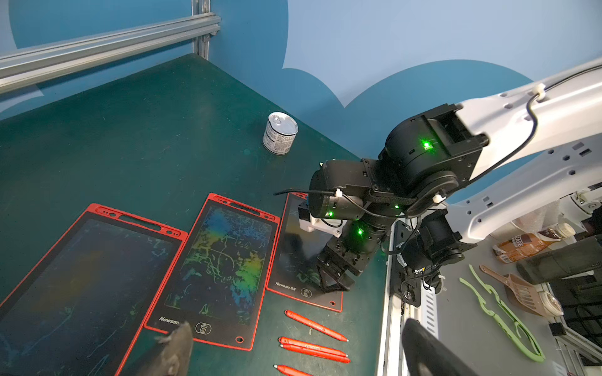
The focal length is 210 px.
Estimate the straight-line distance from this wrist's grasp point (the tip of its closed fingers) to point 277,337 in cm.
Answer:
26.0

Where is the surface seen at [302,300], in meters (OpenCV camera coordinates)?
(0.009, 0.151, 0.357)

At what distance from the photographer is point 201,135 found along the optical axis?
0.462m

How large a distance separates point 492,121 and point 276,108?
0.523 meters

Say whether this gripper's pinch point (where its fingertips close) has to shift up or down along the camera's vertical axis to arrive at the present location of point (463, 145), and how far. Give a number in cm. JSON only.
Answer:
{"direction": "up", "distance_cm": 10.2}

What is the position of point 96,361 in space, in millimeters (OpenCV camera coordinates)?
(-228, 165, 236)

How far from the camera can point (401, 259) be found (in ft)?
1.541

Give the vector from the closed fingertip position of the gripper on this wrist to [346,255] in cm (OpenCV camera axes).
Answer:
(7.0, 1.8, 20.8)

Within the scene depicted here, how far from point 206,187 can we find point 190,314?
0.668 ft

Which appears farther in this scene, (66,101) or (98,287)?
(66,101)

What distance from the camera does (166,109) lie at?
46.3cm

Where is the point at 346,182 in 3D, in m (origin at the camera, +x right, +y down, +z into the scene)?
(0.053, -0.022, 0.229)

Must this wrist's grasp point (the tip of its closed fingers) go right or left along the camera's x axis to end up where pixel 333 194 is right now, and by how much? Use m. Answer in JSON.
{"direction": "right", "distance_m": 0.039}

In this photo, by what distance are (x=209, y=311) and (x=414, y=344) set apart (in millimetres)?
295

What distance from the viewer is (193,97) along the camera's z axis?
51.5 cm

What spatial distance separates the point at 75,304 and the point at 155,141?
278 mm

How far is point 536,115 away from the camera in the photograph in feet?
0.625

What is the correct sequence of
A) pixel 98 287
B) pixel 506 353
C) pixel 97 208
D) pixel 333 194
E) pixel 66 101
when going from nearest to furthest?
1. pixel 333 194
2. pixel 98 287
3. pixel 97 208
4. pixel 66 101
5. pixel 506 353

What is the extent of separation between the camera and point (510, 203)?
0.306 m

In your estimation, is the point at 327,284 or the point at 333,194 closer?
the point at 333,194

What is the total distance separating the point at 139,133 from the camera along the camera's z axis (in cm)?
40.8

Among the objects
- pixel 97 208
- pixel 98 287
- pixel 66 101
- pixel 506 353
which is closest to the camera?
pixel 98 287

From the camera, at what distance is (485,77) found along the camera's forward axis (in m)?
0.472

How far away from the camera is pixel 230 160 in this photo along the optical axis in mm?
453

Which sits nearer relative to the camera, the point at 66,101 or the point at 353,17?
the point at 66,101

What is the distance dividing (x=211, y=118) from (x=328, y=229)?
382mm

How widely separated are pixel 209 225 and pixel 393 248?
0.402 m
